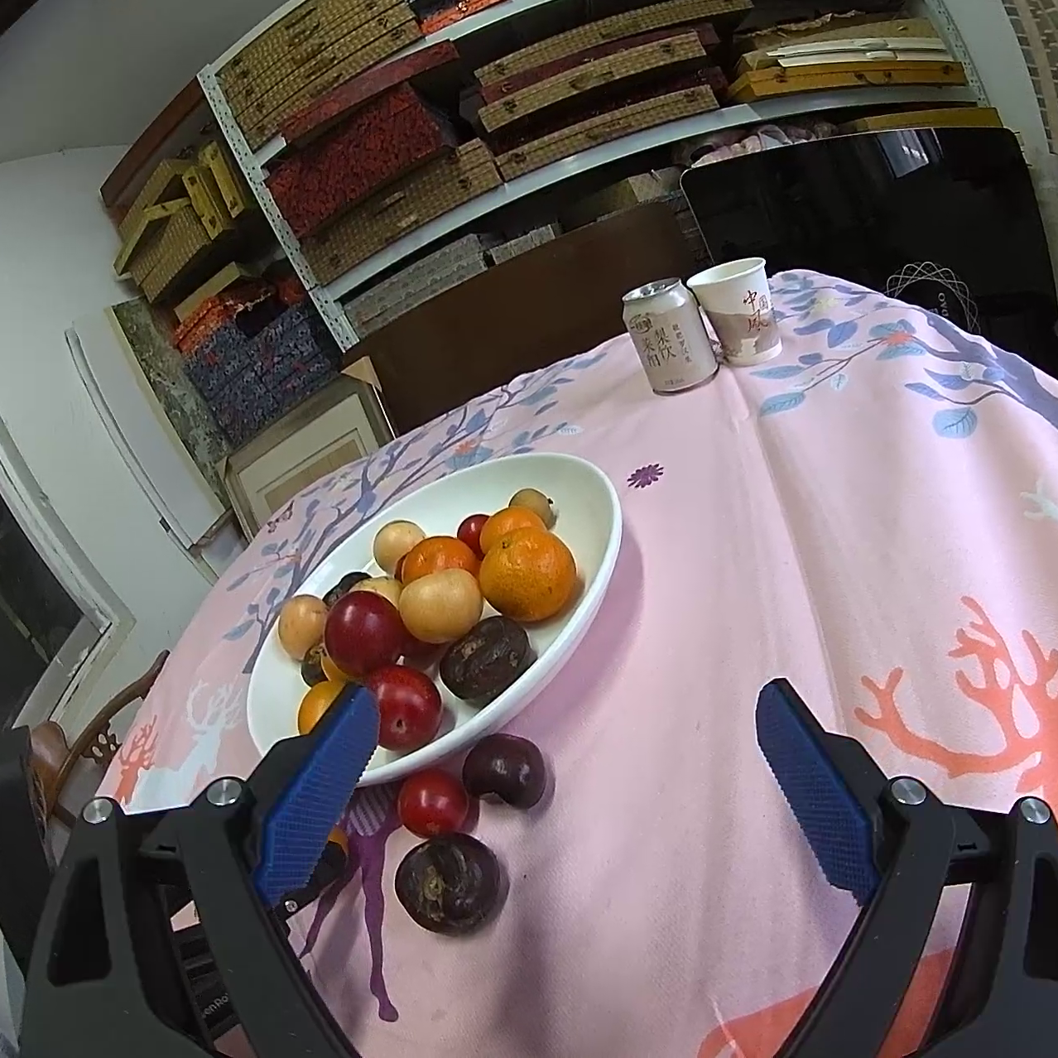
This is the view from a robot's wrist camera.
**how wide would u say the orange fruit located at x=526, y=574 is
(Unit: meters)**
0.044 meters

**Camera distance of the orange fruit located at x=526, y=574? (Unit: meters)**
0.232 meters

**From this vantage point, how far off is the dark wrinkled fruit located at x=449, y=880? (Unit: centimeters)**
14.5 centimeters

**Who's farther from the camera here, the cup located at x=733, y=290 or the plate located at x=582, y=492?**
The cup

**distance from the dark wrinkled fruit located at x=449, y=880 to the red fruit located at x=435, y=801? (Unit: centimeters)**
3.5 centimeters

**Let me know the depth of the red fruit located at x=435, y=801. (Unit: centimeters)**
17.3 centimeters

